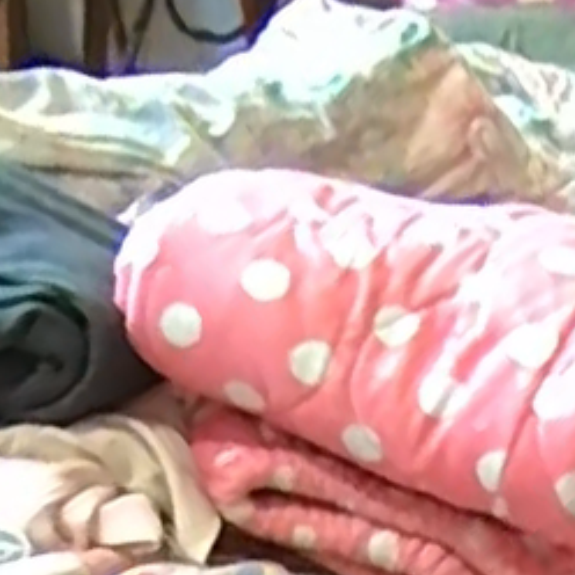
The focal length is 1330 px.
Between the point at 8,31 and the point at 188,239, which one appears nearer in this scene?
the point at 188,239

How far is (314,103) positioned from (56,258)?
0.934ft

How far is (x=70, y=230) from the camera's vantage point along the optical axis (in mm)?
689

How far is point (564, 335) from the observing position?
58.7cm

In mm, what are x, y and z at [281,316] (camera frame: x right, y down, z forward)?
(-3, 13, 603)

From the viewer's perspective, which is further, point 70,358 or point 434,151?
point 434,151

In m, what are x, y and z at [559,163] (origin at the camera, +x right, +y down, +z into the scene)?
(0.226, -0.103, 1.111)

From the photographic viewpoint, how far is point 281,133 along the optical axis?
90.0 cm

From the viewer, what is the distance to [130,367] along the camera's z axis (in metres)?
0.68

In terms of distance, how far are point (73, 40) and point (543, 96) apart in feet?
3.63

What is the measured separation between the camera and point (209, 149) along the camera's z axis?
881mm

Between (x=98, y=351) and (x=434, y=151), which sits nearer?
(x=98, y=351)

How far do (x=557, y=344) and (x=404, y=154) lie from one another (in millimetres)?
384

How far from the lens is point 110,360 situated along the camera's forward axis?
2.169ft

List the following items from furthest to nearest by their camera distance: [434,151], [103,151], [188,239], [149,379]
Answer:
[434,151] → [103,151] → [149,379] → [188,239]

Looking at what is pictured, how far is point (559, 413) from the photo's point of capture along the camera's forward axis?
0.57 meters

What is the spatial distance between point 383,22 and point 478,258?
0.42 metres

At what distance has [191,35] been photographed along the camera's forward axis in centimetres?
225.4

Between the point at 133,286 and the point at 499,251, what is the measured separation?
0.17 meters

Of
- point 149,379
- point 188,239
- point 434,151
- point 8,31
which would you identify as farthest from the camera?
point 8,31

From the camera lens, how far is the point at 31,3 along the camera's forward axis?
2.27m

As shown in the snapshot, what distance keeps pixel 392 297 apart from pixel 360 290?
0.01 m

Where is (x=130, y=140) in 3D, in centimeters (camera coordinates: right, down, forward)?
(-10.2, -9.5, 87.6)
